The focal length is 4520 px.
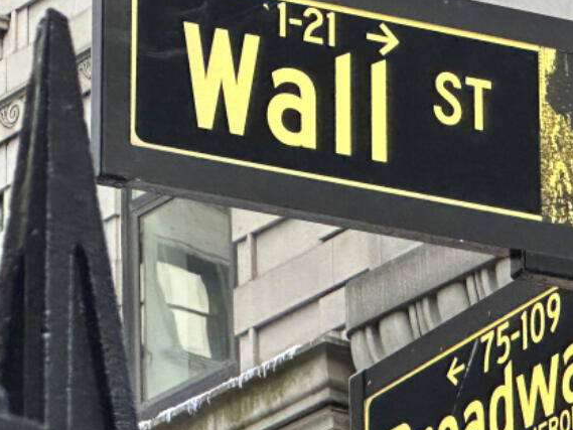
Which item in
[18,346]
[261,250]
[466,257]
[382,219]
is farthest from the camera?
[261,250]

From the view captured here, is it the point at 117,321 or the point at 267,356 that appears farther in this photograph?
the point at 267,356

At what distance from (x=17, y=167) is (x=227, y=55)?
221 centimetres

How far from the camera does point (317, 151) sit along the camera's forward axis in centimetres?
813

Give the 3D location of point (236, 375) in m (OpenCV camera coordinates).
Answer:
(-0.29, 0.93, 26.19)

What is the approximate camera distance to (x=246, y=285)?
26413mm

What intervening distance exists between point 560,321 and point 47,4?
1923 cm

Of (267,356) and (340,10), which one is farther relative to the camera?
(267,356)

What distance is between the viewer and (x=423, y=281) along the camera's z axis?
73.8ft

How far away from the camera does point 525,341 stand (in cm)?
1046

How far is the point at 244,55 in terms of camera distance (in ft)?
27.6

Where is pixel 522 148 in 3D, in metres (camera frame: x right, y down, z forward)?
(0.46, -0.13, 8.89)

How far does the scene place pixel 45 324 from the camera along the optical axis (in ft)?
19.5

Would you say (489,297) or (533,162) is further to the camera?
(489,297)

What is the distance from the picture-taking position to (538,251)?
28.7 ft

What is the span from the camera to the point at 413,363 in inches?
422

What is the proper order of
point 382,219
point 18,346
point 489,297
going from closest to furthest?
point 18,346, point 382,219, point 489,297

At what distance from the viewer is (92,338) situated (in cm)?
623

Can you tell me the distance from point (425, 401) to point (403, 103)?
245cm

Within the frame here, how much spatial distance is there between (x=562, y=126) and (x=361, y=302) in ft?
47.7

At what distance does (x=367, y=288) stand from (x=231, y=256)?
12.1 ft

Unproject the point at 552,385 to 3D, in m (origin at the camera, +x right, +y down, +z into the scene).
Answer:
(0.61, 0.39, 10.27)

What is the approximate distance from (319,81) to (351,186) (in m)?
0.34
